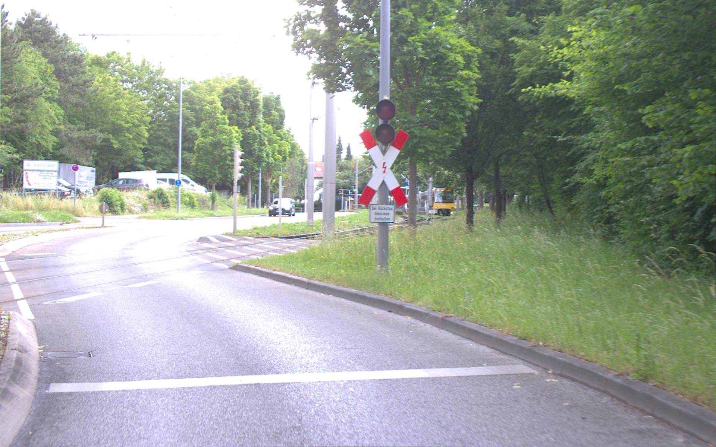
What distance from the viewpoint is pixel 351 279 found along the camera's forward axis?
20.3m

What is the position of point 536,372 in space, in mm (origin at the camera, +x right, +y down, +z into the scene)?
(1532, 1291, 10824)

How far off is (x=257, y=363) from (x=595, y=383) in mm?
3238

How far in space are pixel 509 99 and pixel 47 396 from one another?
27793 mm

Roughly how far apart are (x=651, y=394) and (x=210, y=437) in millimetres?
3061

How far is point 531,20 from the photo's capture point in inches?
1395

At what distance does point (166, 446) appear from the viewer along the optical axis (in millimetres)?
7883

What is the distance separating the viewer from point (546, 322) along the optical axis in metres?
12.3

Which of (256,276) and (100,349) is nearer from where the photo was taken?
(100,349)

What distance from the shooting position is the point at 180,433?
8311 mm

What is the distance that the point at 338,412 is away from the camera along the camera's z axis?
353 inches

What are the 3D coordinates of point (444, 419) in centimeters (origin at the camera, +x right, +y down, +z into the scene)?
(60, 135, 866)

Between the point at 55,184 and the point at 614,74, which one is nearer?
the point at 614,74

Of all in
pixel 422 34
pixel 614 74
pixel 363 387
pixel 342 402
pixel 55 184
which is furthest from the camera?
pixel 55 184

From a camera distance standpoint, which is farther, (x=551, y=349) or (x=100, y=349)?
(x=100, y=349)

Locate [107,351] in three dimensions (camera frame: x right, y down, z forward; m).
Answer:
(-2.47, 1.31, 12.74)

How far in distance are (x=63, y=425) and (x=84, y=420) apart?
308 mm

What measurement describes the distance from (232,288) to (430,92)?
8.65m

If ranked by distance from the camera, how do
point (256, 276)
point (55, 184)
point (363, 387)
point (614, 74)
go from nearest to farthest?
point (363, 387), point (614, 74), point (256, 276), point (55, 184)

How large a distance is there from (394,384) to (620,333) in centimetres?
227

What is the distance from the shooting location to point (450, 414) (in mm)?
8946

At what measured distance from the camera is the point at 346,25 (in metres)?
28.4

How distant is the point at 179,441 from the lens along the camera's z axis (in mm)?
8011
